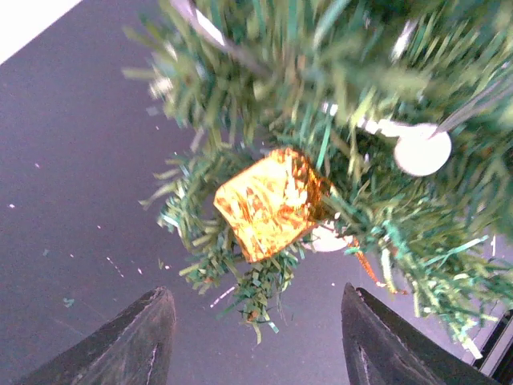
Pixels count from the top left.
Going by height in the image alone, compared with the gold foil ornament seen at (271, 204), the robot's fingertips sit lower.
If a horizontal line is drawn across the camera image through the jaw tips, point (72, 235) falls above it.
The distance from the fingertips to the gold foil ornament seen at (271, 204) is 1.4 inches.
